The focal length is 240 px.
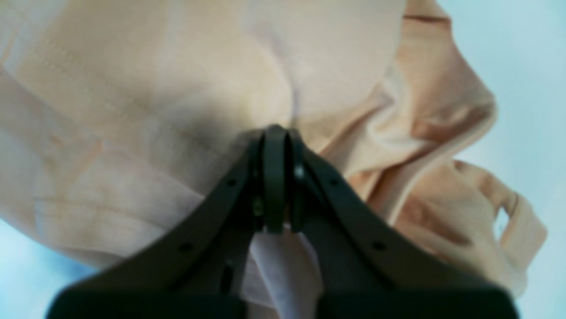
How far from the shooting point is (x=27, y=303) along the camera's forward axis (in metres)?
0.142

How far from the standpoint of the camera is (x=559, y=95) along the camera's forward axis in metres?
0.190

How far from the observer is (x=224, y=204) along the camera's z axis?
7.4 centimetres

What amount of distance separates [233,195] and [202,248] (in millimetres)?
23

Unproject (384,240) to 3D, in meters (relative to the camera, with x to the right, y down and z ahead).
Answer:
(0.025, 0.020, 0.060)

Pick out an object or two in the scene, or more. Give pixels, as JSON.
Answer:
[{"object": "T-shirt", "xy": [133, 110]}]

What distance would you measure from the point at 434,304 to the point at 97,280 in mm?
62

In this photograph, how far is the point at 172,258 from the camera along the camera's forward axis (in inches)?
2.14

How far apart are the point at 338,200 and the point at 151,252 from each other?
0.170 feet

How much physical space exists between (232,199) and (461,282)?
6.0 cm

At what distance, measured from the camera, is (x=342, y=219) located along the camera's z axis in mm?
67

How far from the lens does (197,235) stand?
0.062m

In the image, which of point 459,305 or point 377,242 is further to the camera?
point 377,242

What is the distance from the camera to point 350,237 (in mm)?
62

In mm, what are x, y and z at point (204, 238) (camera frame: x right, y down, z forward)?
(-20, 20, 61)

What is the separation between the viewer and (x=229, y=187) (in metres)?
0.083
